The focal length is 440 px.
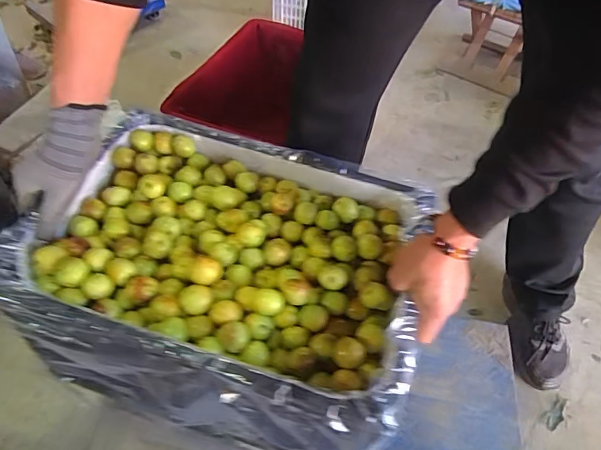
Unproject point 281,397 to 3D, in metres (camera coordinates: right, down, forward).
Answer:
(-0.019, 0.174, 0.442)

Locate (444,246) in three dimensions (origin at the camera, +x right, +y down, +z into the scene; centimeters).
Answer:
(15.6, 2.4, 47.3)

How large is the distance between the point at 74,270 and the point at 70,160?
0.13m

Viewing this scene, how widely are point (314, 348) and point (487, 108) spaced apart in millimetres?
1241

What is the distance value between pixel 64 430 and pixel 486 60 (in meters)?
1.67

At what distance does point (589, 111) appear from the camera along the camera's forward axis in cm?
36.1

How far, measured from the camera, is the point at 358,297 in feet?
1.82

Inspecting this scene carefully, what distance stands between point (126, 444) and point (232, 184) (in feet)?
1.77

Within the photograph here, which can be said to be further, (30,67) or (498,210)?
(30,67)

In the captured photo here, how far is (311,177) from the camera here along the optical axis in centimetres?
66.7

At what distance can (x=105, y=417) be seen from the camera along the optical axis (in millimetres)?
846

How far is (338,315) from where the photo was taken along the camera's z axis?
1.818 feet

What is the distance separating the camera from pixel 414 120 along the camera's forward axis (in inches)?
58.14

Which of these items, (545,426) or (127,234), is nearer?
(127,234)

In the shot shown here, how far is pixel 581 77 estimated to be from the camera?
1.240 ft

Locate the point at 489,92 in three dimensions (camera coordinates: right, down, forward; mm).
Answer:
(650, -455, 1507)

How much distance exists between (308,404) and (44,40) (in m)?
1.68

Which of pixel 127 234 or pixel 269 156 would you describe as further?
pixel 269 156

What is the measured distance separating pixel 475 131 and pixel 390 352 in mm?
1096

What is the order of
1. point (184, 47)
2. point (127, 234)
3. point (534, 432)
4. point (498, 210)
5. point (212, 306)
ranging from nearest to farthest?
1. point (498, 210)
2. point (212, 306)
3. point (127, 234)
4. point (534, 432)
5. point (184, 47)

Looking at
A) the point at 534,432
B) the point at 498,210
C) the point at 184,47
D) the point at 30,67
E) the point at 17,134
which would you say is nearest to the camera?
the point at 498,210

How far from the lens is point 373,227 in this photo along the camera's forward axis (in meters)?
0.61

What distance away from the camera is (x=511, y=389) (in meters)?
0.82
